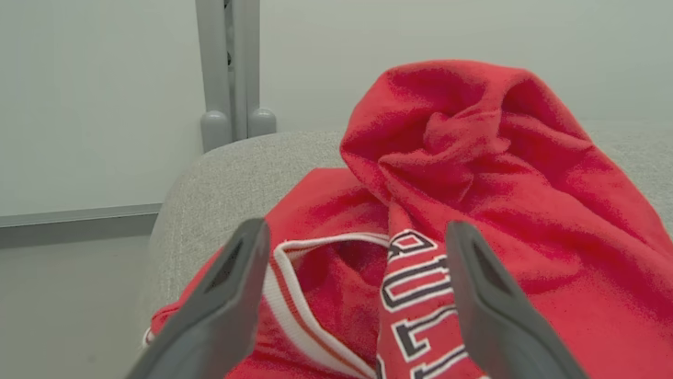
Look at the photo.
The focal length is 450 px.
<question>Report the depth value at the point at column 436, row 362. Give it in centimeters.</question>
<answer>Relative to the camera, the point at column 436, row 362 sits at a depth of 11.1 centimeters.</answer>
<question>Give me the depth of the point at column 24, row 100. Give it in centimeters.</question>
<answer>The point at column 24, row 100 lies at roughly 57.1 centimeters from the camera.</answer>
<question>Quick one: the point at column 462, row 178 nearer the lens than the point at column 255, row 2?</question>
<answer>Yes.</answer>
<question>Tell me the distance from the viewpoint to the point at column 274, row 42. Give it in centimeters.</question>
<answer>The z-distance from the camera to the point at column 274, row 42 is 61.1 centimeters.</answer>
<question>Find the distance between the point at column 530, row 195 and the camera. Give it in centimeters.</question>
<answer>Relative to the camera, the point at column 530, row 195 sits at a depth of 14.3 centimeters.</answer>
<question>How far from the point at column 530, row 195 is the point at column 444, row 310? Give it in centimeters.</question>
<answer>A straight line from the point at column 444, row 310 to the point at column 530, row 195 would be 5.3 centimeters long.</answer>
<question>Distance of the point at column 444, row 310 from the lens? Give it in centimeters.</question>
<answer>In camera coordinates, the point at column 444, row 310 has a depth of 11.5 centimeters.</answer>
